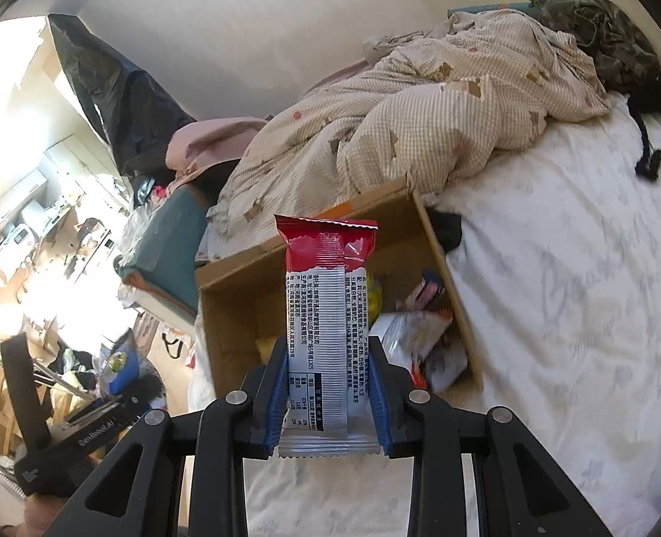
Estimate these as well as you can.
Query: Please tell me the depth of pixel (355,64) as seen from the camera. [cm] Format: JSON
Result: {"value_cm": 115.1}
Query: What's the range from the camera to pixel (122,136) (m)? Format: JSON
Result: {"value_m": 0.796}
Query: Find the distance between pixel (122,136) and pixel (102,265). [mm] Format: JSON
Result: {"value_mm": 2043}
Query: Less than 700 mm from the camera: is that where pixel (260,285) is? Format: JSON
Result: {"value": true}
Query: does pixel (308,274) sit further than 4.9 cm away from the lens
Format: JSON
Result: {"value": true}
